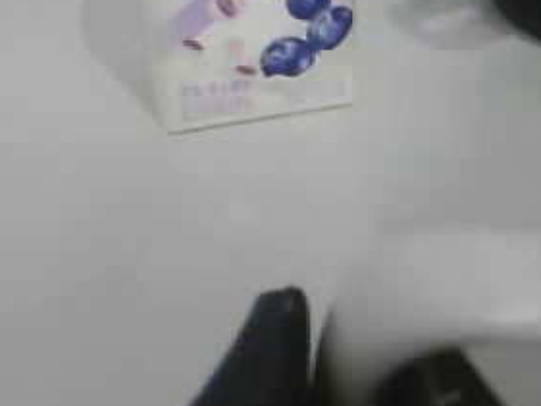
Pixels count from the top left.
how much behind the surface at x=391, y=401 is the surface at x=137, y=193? Approximately 131 millimetres.
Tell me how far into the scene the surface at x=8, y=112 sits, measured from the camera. Approximately 261 millimetres.
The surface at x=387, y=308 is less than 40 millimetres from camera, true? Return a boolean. False
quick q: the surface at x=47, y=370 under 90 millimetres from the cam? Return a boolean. False
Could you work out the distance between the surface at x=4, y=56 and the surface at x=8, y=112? Approximately 33 millimetres.
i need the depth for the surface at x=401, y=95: Approximately 262 millimetres.
